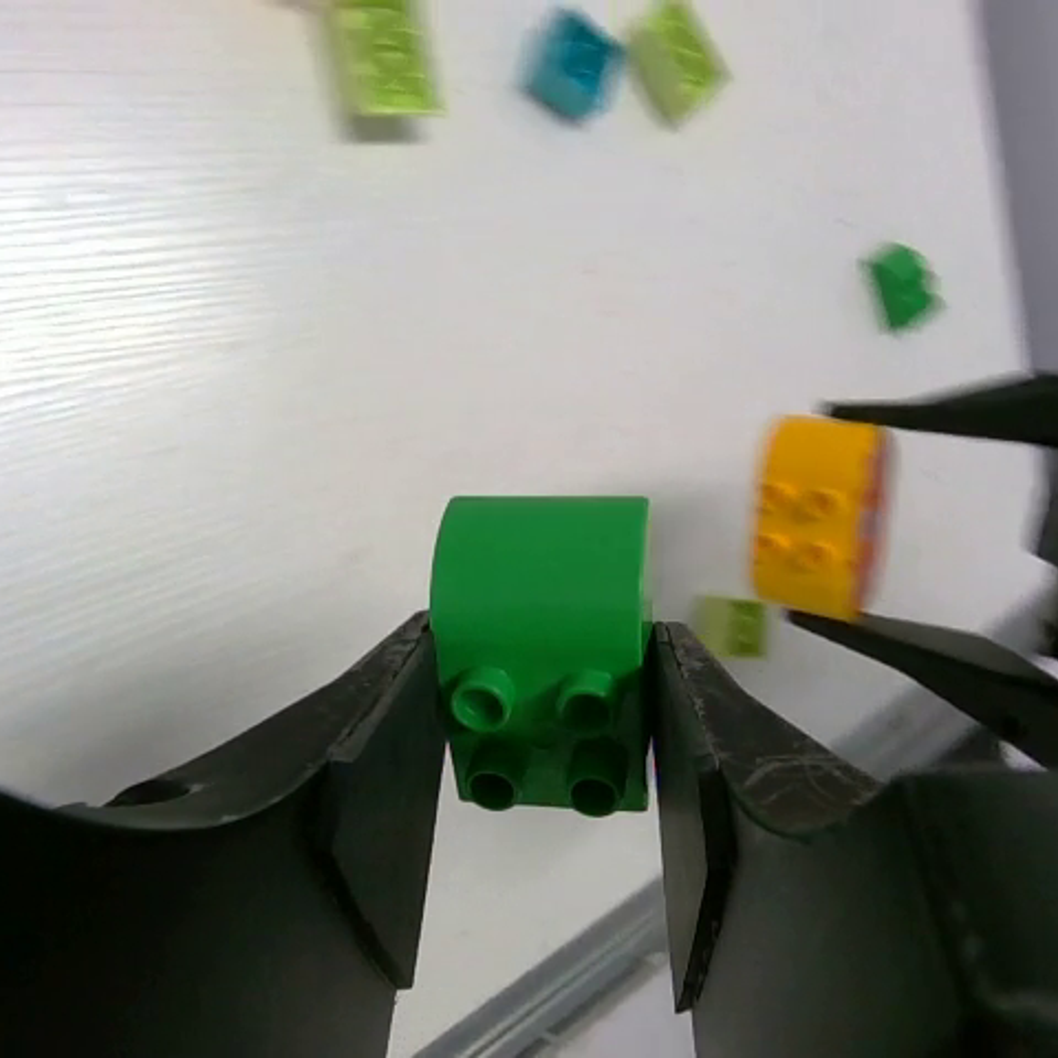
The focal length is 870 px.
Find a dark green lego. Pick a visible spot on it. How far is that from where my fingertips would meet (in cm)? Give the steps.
Where the fingertips would meet: pixel (551, 635), depth ≈ 14.9 cm
Dark green lego: pixel (538, 607), depth ≈ 12.8 cm
Ahead = object depth − fingertip depth = 12.8 − 14.9 = -2.1 cm
Right of the fingertips ≈ -0.1 cm
Down from the fingertips ≈ -0.6 cm
Total distance = √(ahead² + right² + down²) = √((-2.1)² + (-0.1)² + (-0.6)²) = 2.2 cm
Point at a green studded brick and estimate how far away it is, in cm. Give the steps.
Pixel: (675, 60)
Opposite edges: (639, 80), (710, 39)
Size in the image = √((710 − 639)² + (80 − 39)²) = 82 px
Real size ≈ 4.0 cm
Distance = focal length × real size / size in the image = 870 × 4.0 / 82 = 42.4 cm
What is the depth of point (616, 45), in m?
0.382
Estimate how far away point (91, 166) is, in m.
0.281
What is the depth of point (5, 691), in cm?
27.1
